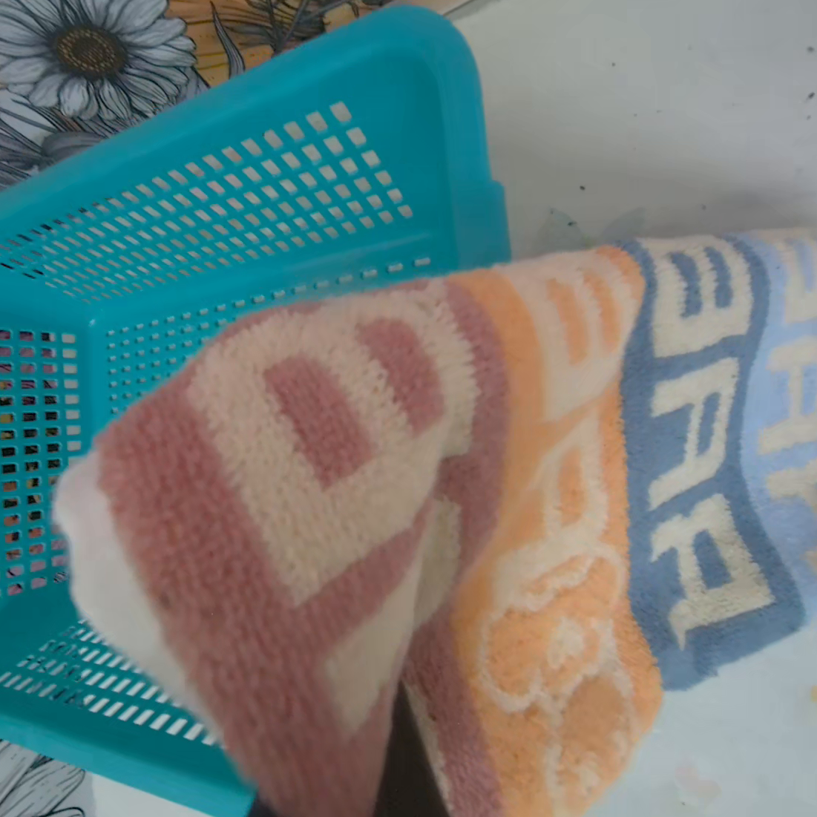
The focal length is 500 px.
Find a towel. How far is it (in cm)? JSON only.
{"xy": [635, 395], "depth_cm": 13.1}
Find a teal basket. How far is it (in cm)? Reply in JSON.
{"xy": [309, 184], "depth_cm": 23.1}
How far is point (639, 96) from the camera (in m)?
0.22
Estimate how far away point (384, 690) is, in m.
0.06
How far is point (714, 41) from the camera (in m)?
0.21
